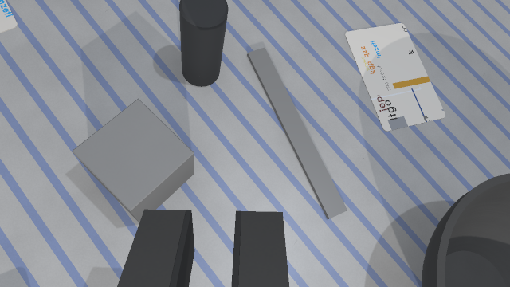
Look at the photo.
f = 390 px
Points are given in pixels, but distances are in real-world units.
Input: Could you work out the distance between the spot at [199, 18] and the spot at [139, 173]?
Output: 88 millimeters.
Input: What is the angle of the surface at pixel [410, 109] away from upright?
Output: 90°.
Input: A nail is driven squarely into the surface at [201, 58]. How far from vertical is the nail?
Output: 90°.
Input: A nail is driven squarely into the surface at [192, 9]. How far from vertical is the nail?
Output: 0°.
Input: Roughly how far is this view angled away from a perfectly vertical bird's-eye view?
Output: 22°.
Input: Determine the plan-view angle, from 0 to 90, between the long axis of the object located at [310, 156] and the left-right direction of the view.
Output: 66°.
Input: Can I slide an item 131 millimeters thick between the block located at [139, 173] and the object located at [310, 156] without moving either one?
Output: No.
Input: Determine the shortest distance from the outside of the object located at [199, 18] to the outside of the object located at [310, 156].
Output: 23 millimeters.
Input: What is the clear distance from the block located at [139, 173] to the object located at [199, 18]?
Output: 43 millimeters.
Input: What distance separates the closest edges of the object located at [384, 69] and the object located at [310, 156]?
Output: 56 millimeters.
